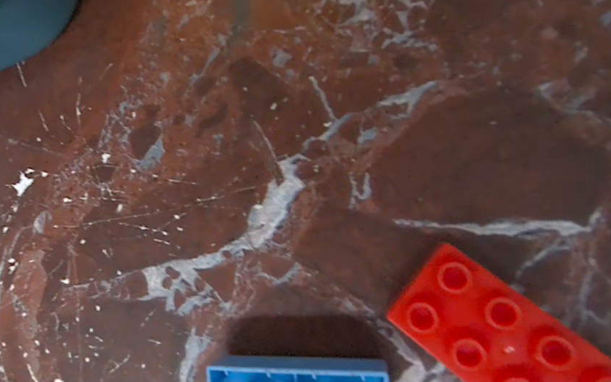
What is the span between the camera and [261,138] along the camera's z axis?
0.710 ft

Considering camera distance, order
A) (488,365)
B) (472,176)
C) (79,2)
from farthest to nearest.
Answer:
(79,2)
(472,176)
(488,365)

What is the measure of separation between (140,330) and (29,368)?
6.7cm

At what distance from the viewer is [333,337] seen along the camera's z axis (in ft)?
0.683

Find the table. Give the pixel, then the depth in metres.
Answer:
(224, 117), 0.219 metres

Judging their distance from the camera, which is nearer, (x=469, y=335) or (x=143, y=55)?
(x=469, y=335)

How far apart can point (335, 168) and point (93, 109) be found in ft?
0.390

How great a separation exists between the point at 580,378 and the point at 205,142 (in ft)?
0.484

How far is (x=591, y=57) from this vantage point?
0.674ft

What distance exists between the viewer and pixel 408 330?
186mm

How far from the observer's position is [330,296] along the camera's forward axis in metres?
0.210

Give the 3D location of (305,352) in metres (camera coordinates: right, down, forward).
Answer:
(-0.003, 0.061, 0.209)

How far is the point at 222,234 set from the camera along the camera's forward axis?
216 mm

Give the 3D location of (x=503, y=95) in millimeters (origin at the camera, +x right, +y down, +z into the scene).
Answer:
(66, -33, 207)

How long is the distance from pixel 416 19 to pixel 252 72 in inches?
2.58

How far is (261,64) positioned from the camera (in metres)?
0.219

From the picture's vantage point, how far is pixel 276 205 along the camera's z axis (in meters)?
0.214

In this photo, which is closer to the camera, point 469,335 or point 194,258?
point 469,335
